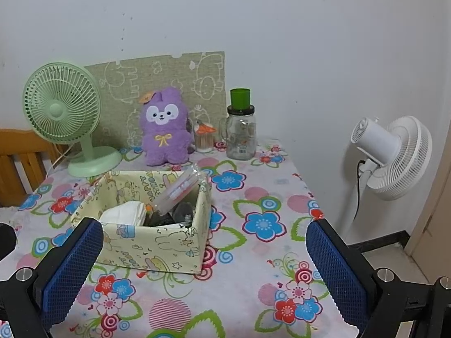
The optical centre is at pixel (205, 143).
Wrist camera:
How is the green lid positioned relative to the camera? Give its x, y, z in centimetres, where the axes are x right, y down, z forward.
(9.3, -12.6, 61.6)
Report x, y, z in centimetres for the purple plush rabbit, relative to the camera, with axes x right, y down, z forward.
(-10.8, -8.6, 67.5)
